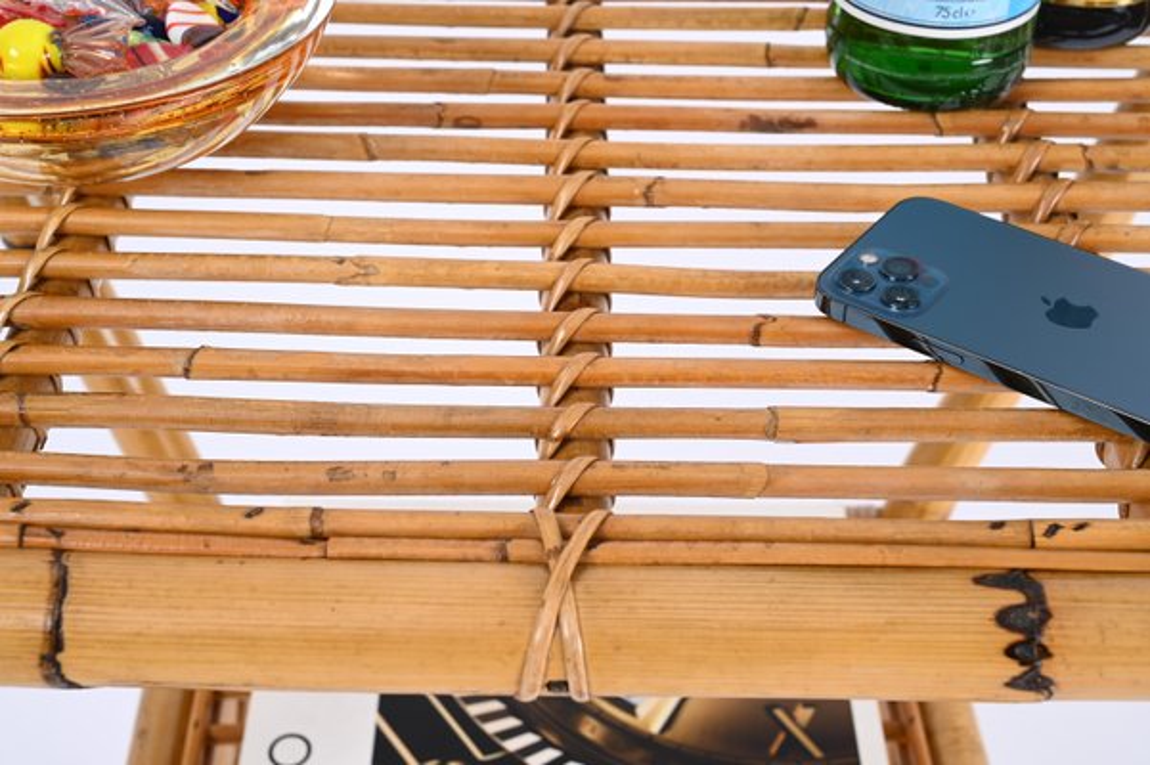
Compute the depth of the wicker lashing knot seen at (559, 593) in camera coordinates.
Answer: Around 626 millimetres.
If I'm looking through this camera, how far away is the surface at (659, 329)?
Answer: Around 711 millimetres.
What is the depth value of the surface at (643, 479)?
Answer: Around 664 millimetres.
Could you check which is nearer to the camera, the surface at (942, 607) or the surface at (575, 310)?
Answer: The surface at (942, 607).
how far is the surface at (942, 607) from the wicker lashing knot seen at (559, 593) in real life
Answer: Around 109 millimetres.
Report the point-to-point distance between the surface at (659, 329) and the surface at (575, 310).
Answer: Around 30 millimetres.
